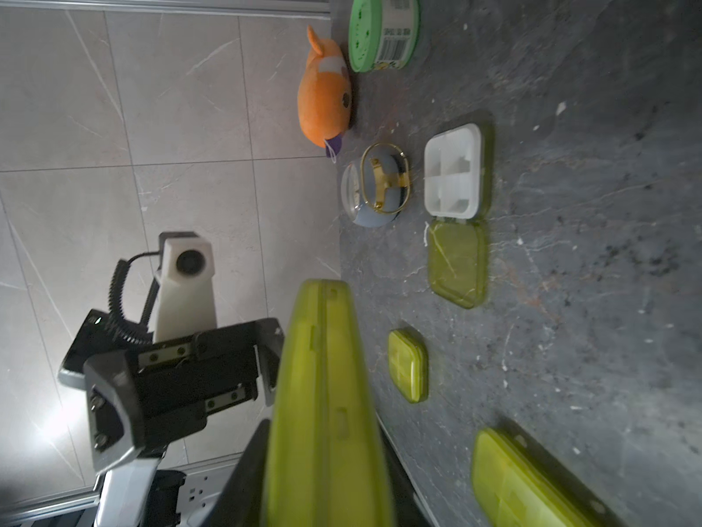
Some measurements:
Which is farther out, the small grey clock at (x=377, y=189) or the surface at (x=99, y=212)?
The farther one is the surface at (x=99, y=212).
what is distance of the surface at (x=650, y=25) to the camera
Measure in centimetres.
Roughly 15.0cm.
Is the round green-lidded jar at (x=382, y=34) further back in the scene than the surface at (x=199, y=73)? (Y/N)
N
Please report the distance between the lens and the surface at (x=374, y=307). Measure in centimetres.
That's 50.4cm.
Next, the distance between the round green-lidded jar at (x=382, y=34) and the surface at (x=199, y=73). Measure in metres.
They're about 0.479m apart.
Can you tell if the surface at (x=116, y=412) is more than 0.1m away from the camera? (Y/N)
Y
